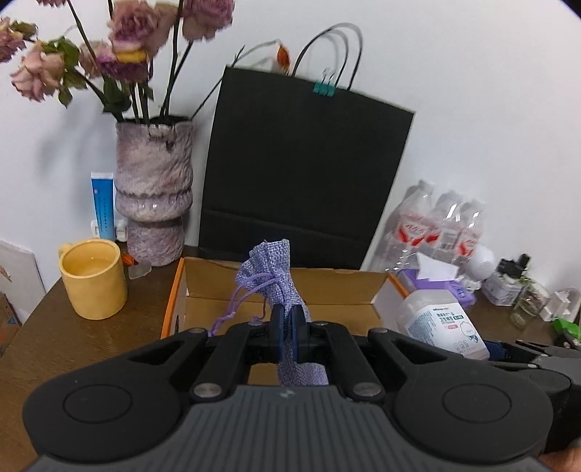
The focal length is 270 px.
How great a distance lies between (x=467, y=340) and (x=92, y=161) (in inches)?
26.00

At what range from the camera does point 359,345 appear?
0.09 meters

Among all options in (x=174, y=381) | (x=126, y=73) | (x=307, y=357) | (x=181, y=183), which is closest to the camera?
(x=174, y=381)

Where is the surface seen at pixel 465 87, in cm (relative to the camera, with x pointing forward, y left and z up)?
(37.0, -33.9, 30.1)

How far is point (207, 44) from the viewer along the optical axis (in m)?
0.35

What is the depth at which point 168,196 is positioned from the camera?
37.3cm

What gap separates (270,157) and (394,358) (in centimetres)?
31.0

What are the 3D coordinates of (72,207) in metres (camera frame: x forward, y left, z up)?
(0.482, 0.505, 0.087)

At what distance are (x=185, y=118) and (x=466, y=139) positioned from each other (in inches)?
20.59

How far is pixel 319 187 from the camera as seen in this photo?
0.36 meters

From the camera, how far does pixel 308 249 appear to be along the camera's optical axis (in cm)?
40.1

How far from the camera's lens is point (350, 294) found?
1.446 ft

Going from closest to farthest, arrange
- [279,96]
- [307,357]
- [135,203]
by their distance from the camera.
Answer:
[307,357] < [279,96] < [135,203]

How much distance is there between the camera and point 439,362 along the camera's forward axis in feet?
0.21

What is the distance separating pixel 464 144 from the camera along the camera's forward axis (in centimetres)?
43.1

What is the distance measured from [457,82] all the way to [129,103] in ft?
1.82

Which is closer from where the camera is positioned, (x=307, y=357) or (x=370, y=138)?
(x=307, y=357)

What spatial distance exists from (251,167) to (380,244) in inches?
12.85

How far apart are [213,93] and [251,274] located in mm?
358

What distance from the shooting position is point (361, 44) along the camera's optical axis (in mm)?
350

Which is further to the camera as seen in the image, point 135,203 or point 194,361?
point 135,203

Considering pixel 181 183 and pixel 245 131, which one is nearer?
pixel 245 131

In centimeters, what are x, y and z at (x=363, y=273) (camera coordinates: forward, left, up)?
(42.1, -12.0, -4.6)
